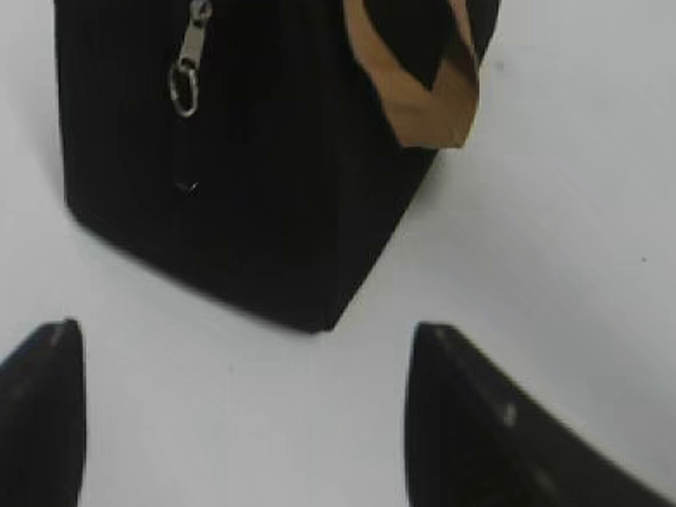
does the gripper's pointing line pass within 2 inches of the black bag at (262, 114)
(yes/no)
Yes.
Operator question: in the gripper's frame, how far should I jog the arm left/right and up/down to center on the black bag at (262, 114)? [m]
right: 0.008 / down: 0.023
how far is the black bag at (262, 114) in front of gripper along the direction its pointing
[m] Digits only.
0.204
